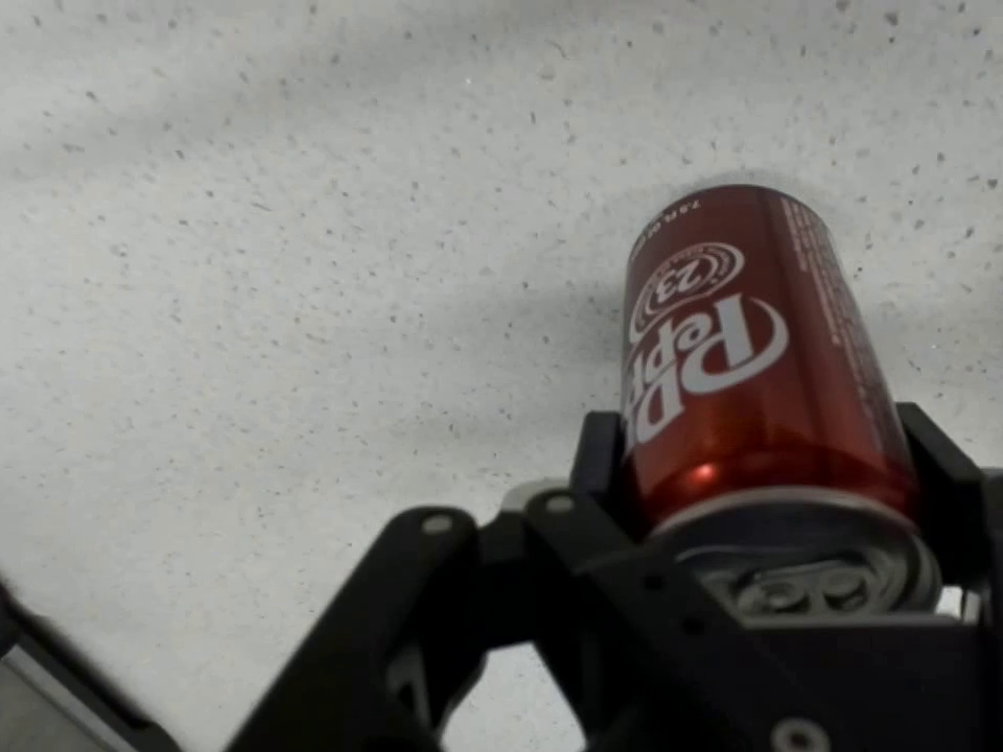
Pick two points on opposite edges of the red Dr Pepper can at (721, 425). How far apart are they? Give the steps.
True span ≈ 5.1 cm
Edges: (625, 452), (882, 381)
Apparent span = √((882 - 625)² + (452 - 381)²) = 267 px
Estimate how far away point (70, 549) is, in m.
0.38
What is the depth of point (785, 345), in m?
0.14
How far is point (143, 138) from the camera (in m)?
0.23
